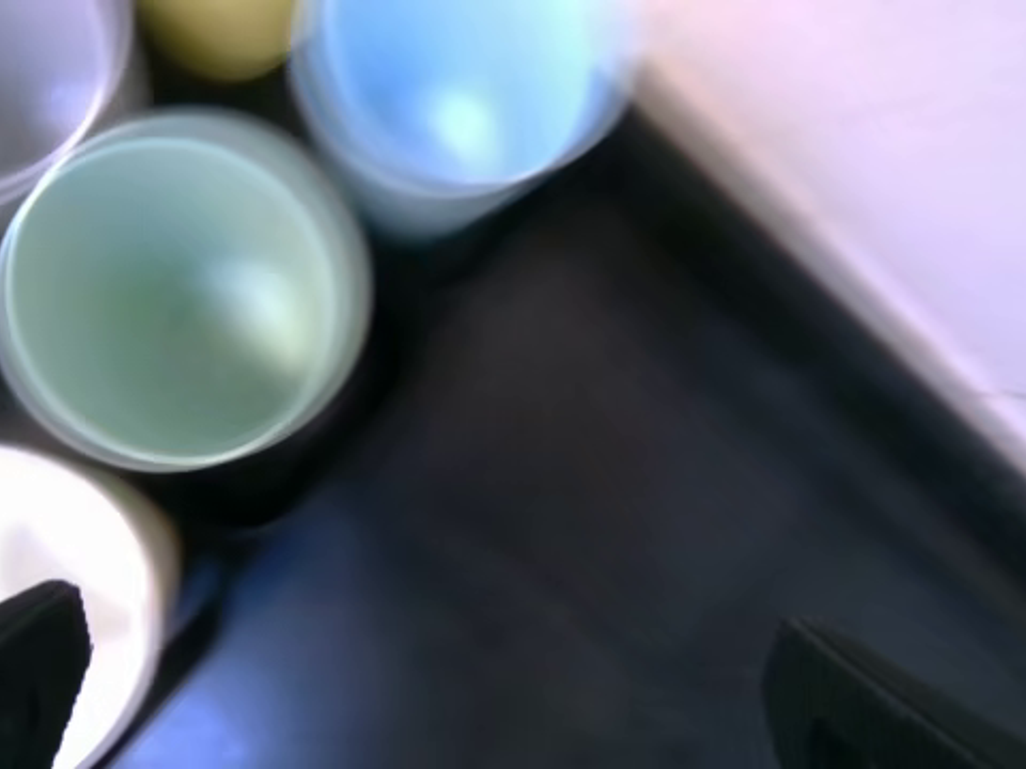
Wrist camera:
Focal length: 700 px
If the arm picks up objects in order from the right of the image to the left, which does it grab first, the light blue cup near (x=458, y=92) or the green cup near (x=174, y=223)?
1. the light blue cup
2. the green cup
1
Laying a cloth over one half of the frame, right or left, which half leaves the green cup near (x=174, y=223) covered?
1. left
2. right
1
